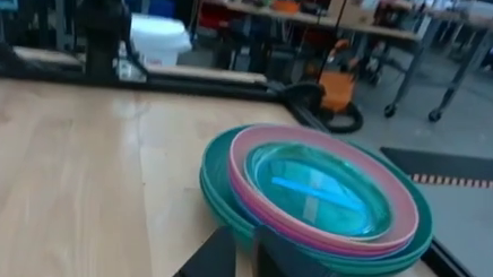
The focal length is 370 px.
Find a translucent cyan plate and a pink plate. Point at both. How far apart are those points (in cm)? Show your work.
Translucent cyan plate: at (308, 181), depth ~ 40.6 cm
Pink plate: at (267, 133), depth ~ 43.1 cm
Offset across the image ~ 6.9 cm
Depth offset = 43.1 - 40.6 = 2.5 cm
Straight-line distance = sqrt(offset across the image**2 + depth offset**2) = sqrt(6.9**2 + 2.5**2) = 7.3 cm
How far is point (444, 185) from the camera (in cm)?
258.5
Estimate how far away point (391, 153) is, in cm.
286.4
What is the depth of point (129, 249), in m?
0.34
